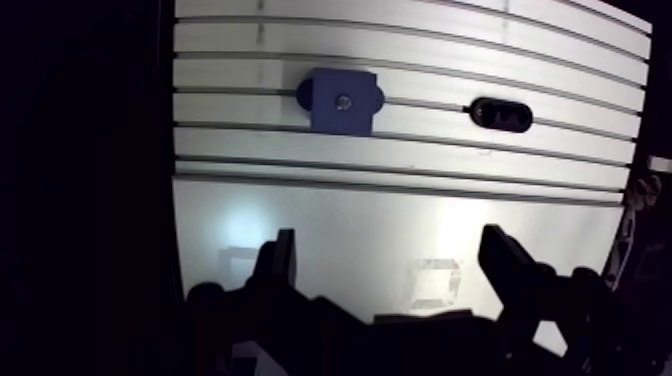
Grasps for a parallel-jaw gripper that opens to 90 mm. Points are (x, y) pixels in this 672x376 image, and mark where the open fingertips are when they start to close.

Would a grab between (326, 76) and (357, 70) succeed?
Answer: No

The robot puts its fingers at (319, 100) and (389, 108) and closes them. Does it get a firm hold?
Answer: No

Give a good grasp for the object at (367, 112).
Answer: [[306, 102], [377, 95]]

